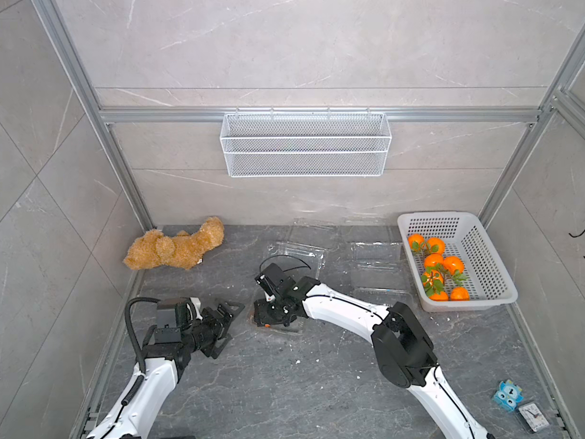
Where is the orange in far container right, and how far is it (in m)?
(457, 293), 0.984 m
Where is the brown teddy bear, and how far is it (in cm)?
(155, 247), 98.8 cm
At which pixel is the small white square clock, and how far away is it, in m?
(527, 410), 0.819 m
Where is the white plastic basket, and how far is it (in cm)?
(453, 263), 104.8 cm
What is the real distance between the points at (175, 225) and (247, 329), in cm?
51.1
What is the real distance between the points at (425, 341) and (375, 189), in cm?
64.4
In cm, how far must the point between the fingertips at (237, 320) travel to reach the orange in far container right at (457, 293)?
61.7
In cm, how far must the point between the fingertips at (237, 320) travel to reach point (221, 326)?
11.2
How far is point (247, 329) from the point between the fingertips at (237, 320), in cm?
12.4
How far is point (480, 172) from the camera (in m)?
1.103
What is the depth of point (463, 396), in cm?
86.3
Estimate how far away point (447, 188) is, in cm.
114.9
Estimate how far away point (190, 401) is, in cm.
85.6
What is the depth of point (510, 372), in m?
0.902
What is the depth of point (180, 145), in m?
1.021
